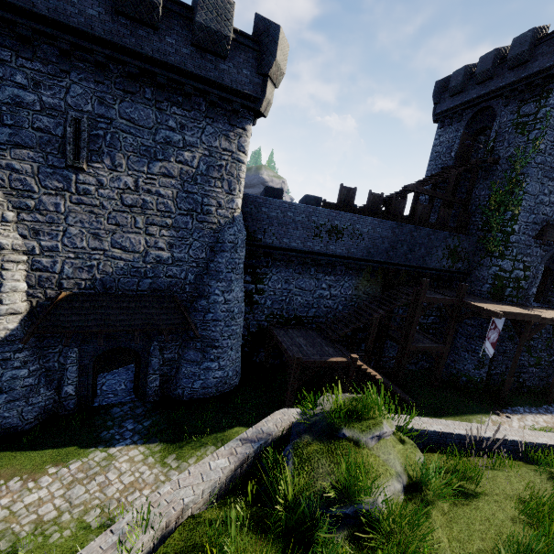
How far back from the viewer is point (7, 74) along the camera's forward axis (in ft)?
30.9

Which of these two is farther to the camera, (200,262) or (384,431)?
(200,262)

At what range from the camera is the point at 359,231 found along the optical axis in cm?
1800

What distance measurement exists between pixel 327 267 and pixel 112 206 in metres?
12.1

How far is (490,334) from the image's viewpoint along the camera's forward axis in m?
17.0

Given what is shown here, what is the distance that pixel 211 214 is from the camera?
13448mm

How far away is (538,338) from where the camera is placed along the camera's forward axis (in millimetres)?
20891

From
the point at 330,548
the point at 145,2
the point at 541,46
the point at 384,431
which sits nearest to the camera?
the point at 330,548

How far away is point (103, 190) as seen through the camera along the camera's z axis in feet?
37.3

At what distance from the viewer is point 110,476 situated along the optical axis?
10.0 meters

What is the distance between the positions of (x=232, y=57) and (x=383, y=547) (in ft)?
49.8

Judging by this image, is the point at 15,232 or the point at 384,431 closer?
the point at 384,431

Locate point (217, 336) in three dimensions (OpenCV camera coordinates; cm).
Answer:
(-289, 289, 1425)

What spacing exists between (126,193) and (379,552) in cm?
1285

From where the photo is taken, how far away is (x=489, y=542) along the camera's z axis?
470 centimetres

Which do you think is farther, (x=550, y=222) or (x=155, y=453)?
(x=550, y=222)

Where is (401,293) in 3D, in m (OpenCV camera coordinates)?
(7.55, 1.00, 17.73)

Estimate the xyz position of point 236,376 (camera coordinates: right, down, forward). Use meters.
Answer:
(-2.14, 5.31, 15.59)

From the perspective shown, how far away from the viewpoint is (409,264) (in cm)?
1966

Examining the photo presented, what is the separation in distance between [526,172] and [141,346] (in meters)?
24.6

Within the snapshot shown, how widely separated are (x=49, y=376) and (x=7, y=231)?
599cm

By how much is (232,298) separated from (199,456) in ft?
21.7

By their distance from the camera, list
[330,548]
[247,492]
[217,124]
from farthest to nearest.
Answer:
[217,124], [247,492], [330,548]
